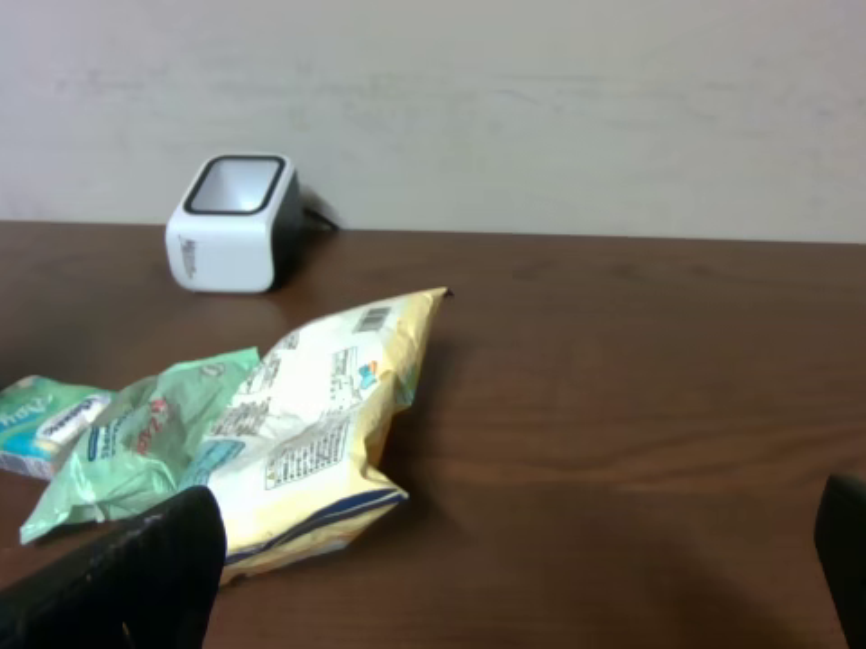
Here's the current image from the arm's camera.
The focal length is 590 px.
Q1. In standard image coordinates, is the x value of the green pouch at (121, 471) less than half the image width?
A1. Yes.

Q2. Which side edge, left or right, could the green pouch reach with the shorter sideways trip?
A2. Left.

